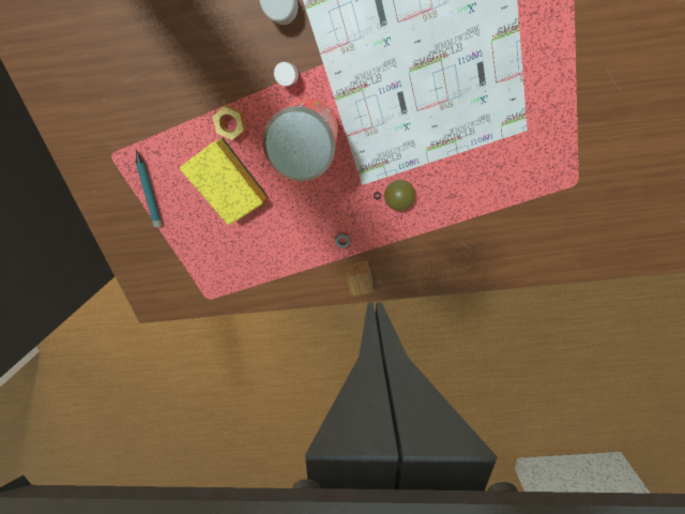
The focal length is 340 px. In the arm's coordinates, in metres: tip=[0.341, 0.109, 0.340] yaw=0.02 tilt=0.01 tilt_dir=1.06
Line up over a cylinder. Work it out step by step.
Cylinder: at (279, 10)
Spot straight below the gripper: (353, 147)
Gap right in the picture: about -0.074 m
Gap up in the picture: about 0.136 m
Picture right, in the arm's axes = (cos(yaw), sin(yaw)) = (cos(0.02), sin(0.02)) = (1.000, 0.020)
Picture up, in the arm's axes = (-sin(yaw), cos(yaw)) = (-0.020, 1.000)
Move = gap right * picture right + gap up * picture up = -0.074 * (1.000, 0.020) + 0.136 * (-0.020, 1.000) = (-0.077, 0.135) m
Goal = tip + move = (0.341, 0.109) + (-0.077, 0.135) = (0.264, 0.244) m
Distance to move = sqrt((-0.077)^2 + 0.135^2) = 0.155 m
Already lined up (within 0.02 m)? 0.155 >= 0.02, so no
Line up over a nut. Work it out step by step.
Nut: at (343, 243)
Spot straight below the gripper: (353, 147)
Gap right in the picture: about -0.015 m
Gap up in the picture: about -0.133 m
Picture right, in the arm's axes = (cos(yaw), sin(yaw)) = (cos(0.02), sin(0.02)) = (1.000, 0.020)
Picture up, in the arm's axes = (-sin(yaw), cos(yaw)) = (-0.020, 1.000)
Move = gap right * picture right + gap up * picture up = -0.015 * (1.000, 0.020) + (-0.133) * (-0.020, 1.000) = (-0.012, -0.133) m
Goal = tip + move = (0.341, 0.109) + (-0.012, -0.133) = (0.329, -0.024) m
Distance to move = sqrt((-0.012)^2 + (-0.133)^2) = 0.134 m
Already lined up (within 0.02 m)? 0.134 >= 0.02, so no
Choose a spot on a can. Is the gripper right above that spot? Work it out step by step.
Can: at (301, 139)
Spot straight below the gripper: (353, 147)
Gap right in the picture: about -0.049 m
Gap up in the picture: about 0.029 m
Picture right, in the arm's axes = (cos(yaw), sin(yaw)) = (cos(0.02), sin(0.02)) = (1.000, 0.020)
Picture up, in the arm's axes = (-sin(yaw), cos(yaw)) = (-0.020, 1.000)
Move = gap right * picture right + gap up * picture up = -0.049 * (1.000, 0.020) + 0.029 * (-0.020, 1.000) = (-0.050, 0.028) m
Goal = tip + move = (0.341, 0.109) + (-0.050, 0.028) = (0.291, 0.137) m
Distance to move = sqrt((-0.050)^2 + 0.028^2) = 0.057 m
Lined up (within 0.02 m)? 0.057 >= 0.02, so no
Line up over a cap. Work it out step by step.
Cap: at (286, 74)
Spot straight below the gripper: (353, 147)
Gap right in the picture: about -0.072 m
Gap up in the picture: about 0.080 m
Picture right, in the arm's axes = (cos(yaw), sin(yaw)) = (cos(0.02), sin(0.02)) = (1.000, 0.020)
Picture up, in the arm's axes = (-sin(yaw), cos(yaw)) = (-0.020, 1.000)
Move = gap right * picture right + gap up * picture up = -0.072 * (1.000, 0.020) + 0.080 * (-0.020, 1.000) = (-0.074, 0.079) m
Goal = tip + move = (0.341, 0.109) + (-0.074, 0.079) = (0.267, 0.188) m
Distance to move = sqrt((-0.074)^2 + 0.079^2) = 0.108 m
Already lined up (within 0.02 m)? 0.108 >= 0.02, so no
